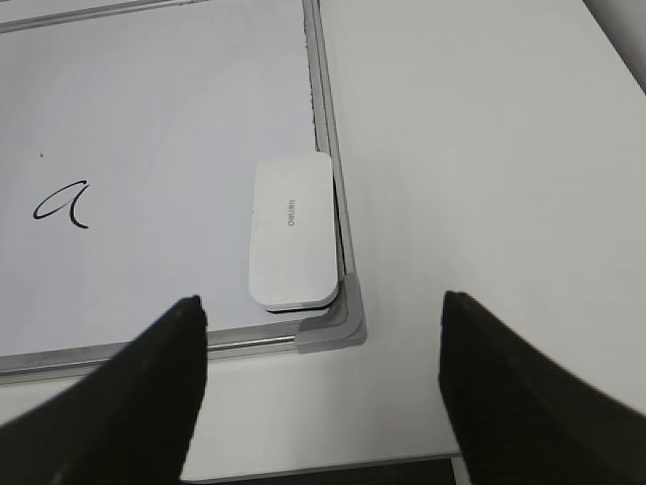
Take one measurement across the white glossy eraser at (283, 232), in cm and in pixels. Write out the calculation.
Actual span ≈ 6.4 cm
Endpoints: (252, 234), (334, 229)
Span in the image = sqrt((334 - 252)^2 + (234 - 229)^2) = 82 px
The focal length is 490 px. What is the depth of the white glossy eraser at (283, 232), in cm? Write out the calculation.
Distance from the camera = focal length * actual span / span in the image = 490 * 6.4 / 82 = 38.2 cm
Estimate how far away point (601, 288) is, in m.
0.339
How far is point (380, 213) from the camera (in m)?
0.394
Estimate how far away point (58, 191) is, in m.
0.441
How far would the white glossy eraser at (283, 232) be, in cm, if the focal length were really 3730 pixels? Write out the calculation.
Distance from the camera = focal length * actual span / span in the image = 3730 * 6.4 / 82 = 291.1 cm
